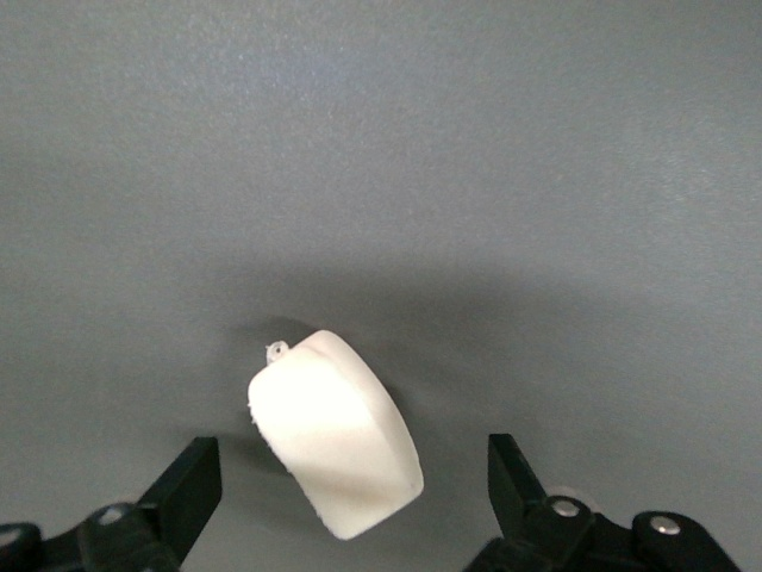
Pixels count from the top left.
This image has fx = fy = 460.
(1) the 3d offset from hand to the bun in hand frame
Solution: 0 in left, 1 in up and 1 in back
